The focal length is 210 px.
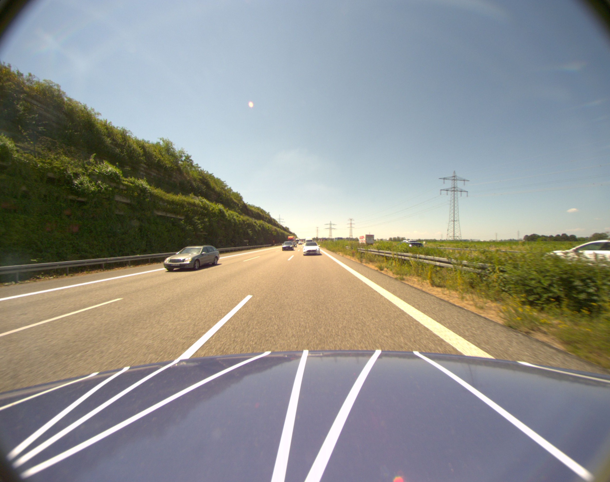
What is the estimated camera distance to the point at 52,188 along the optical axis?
13.9 meters

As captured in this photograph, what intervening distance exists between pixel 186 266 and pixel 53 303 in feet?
19.3

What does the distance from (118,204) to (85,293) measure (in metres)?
14.6

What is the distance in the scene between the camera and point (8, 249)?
36.1 feet

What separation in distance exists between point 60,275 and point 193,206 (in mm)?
20730

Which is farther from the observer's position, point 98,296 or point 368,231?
point 368,231

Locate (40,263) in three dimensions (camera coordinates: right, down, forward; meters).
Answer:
(-14.69, 1.10, 11.84)

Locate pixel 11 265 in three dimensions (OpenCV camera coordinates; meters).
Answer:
(-14.65, 1.08, 10.66)

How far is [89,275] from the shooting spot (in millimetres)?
12198

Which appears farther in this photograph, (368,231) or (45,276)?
(368,231)

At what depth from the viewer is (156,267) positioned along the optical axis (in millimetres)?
15613

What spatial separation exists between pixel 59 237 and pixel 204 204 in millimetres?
22000

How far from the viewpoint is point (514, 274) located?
16.3 ft

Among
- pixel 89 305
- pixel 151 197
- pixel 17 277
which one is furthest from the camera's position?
pixel 151 197

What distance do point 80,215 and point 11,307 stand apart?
1270cm

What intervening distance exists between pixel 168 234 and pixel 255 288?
71.3ft

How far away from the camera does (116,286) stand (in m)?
8.86

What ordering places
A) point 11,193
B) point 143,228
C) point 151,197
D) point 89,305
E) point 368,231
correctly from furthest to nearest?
point 368,231 → point 151,197 → point 143,228 → point 11,193 → point 89,305

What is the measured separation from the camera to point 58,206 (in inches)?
553

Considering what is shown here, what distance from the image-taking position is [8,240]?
11.2m

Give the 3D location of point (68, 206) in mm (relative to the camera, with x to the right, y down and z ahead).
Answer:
(-16511, -2525, 14875)

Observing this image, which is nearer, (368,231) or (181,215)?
(181,215)

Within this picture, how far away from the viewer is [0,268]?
10.3 metres
